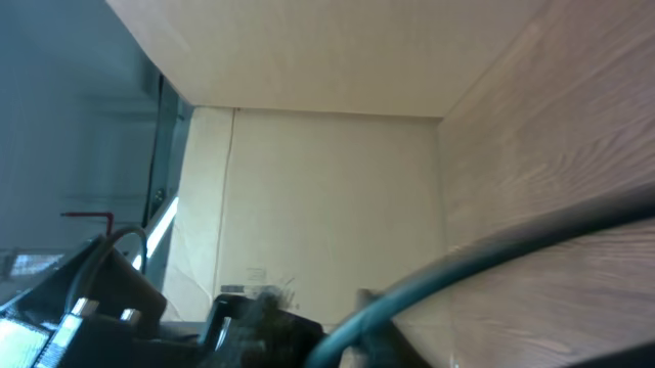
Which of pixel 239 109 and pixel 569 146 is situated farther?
pixel 239 109

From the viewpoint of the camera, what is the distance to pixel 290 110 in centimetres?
108.1

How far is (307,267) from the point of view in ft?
3.173

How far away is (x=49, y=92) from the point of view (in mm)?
2934

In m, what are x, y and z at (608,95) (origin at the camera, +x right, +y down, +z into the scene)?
(0.367, -0.112, 0.425)

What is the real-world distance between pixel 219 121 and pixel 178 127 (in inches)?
109.50

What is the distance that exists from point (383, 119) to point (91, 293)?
3.221ft

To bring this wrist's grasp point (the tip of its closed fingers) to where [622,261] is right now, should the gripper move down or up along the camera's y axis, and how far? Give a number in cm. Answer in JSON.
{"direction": "down", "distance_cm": 6.3}

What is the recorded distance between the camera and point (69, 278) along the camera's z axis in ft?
0.541

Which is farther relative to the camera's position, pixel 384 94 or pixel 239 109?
pixel 239 109

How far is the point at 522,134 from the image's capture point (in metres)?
0.606

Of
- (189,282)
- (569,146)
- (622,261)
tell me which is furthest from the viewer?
(189,282)

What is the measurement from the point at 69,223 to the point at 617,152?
3.984m

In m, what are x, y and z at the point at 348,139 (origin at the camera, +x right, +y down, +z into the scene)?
(0.075, -0.135, 1.053)

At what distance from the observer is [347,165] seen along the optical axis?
1.035 metres

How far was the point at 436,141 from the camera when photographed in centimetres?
105.4

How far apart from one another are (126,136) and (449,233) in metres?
3.635

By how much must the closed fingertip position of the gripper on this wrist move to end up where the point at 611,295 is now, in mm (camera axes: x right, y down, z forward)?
(366, 111, 326)

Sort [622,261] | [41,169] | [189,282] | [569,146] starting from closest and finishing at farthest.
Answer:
[622,261], [569,146], [189,282], [41,169]

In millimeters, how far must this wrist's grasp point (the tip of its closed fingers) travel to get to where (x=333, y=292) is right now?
901

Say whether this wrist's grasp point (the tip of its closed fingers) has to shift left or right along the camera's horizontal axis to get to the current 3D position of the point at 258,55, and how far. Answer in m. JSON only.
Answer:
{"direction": "left", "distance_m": 0.142}

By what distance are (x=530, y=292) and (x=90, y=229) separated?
3877mm

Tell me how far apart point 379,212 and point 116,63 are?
133.83 inches

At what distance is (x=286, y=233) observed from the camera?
990 millimetres

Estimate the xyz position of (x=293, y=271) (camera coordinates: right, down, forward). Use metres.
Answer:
(-0.092, 0.259, 0.964)

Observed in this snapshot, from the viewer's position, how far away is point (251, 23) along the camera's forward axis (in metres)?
0.607

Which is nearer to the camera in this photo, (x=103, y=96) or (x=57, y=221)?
(x=57, y=221)
